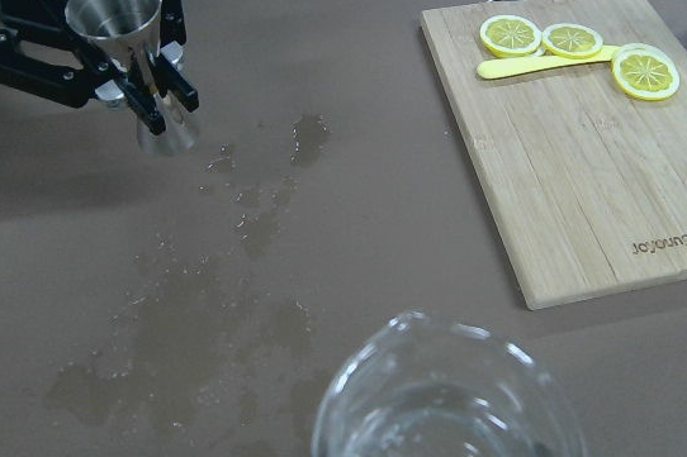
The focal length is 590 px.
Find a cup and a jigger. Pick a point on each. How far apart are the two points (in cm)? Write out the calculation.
Cup: at (434, 386), depth ~ 37.6 cm
Jigger: at (115, 8), depth ~ 31.9 cm
Offset in the image plane ~ 29.1 cm
Depth offset = 37.6 - 31.9 = 5.7 cm
Straight-line distance = sqrt(offset in the image plane**2 + depth offset**2) = sqrt(29.1**2 + 5.7**2) = 29.7 cm
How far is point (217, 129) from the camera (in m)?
0.53
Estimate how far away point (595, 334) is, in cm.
40.7
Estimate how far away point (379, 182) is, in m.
0.49
